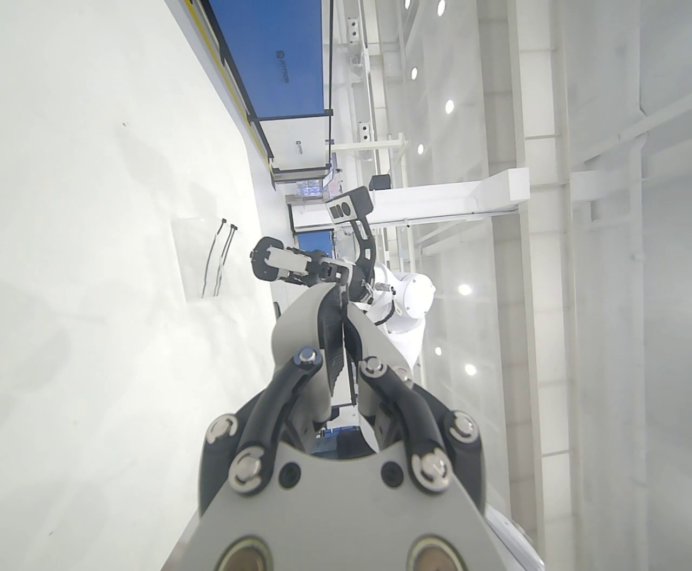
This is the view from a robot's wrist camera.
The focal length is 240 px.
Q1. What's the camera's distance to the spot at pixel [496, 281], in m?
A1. 4.058 m

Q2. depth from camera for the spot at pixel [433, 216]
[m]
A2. 3.993 m

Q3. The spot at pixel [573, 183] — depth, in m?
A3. 3.281 m

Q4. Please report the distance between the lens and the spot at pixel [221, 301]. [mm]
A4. 390 mm

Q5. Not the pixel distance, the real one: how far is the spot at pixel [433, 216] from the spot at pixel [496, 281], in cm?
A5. 153.0 cm

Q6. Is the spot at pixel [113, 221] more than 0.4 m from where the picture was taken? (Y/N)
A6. N

